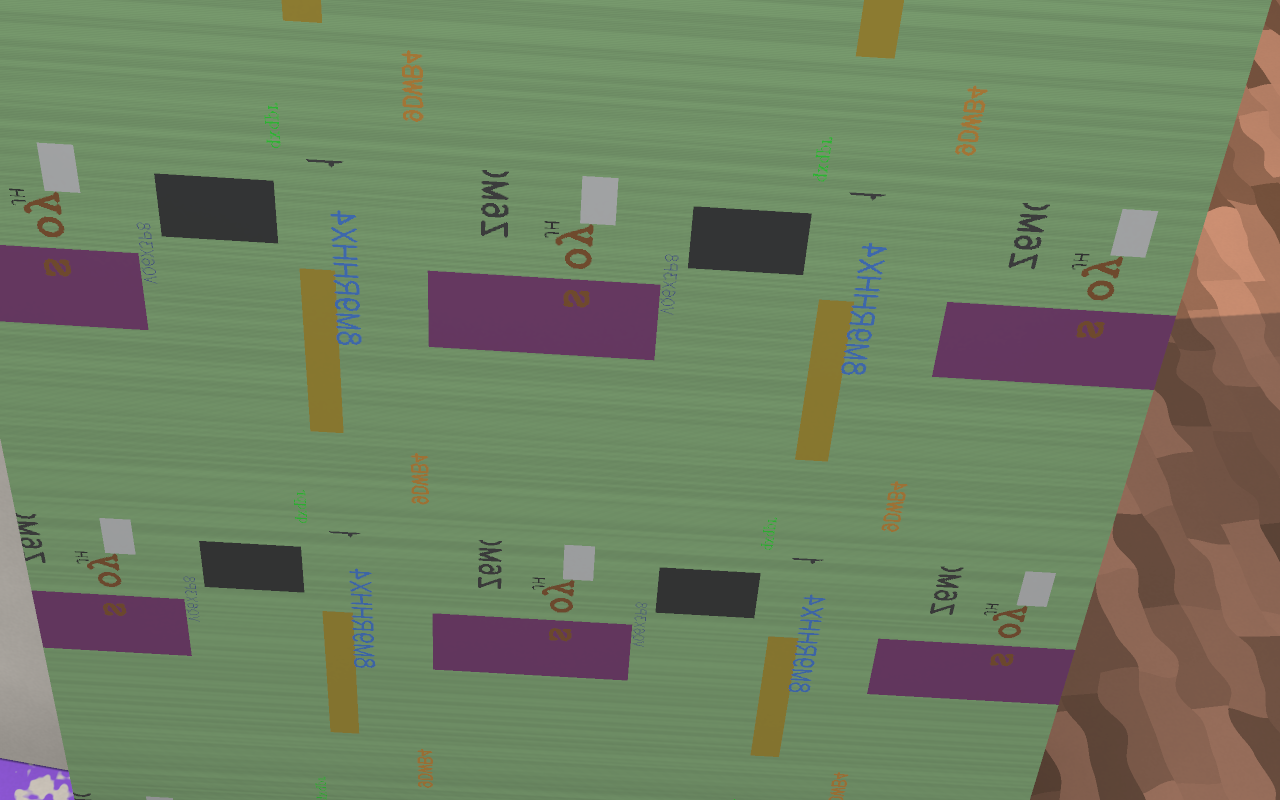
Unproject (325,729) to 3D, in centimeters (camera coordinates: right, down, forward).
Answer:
(-6.4, 6.7, 44.0)

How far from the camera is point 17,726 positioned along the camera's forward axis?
1.573 ft

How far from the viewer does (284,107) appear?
0.334m

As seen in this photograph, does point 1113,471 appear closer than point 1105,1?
No

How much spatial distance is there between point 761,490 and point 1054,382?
5.6 centimetres

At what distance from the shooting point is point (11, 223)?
351 mm

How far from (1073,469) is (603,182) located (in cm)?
10.4

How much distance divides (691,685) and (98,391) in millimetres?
130

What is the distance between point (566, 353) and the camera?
0.368 m

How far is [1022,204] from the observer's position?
0.343 meters

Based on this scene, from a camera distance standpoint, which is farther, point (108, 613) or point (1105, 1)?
point (108, 613)

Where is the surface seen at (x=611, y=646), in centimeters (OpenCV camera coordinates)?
(-0.6, 4.8, 42.0)

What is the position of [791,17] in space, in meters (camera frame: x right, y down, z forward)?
(0.022, -0.057, 0.320)

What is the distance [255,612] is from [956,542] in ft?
0.440

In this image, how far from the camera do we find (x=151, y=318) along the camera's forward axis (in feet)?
1.196

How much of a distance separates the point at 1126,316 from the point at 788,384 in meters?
0.058

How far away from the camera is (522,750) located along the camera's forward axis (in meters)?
0.444

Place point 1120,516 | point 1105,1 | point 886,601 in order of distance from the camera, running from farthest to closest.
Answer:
point 1120,516, point 886,601, point 1105,1

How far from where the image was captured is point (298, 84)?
1.086ft

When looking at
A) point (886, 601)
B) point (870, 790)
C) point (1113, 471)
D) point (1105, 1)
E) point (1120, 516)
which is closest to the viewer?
point (1105, 1)

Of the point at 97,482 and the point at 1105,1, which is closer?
the point at 1105,1

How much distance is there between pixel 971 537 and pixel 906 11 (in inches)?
4.53

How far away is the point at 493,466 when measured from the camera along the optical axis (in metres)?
0.387
